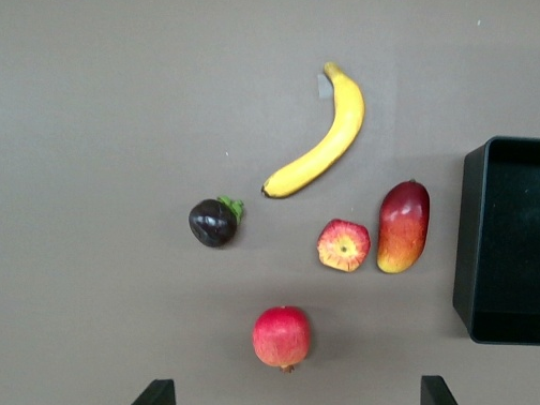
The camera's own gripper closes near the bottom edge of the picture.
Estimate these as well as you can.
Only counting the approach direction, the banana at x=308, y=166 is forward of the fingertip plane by 37 cm.
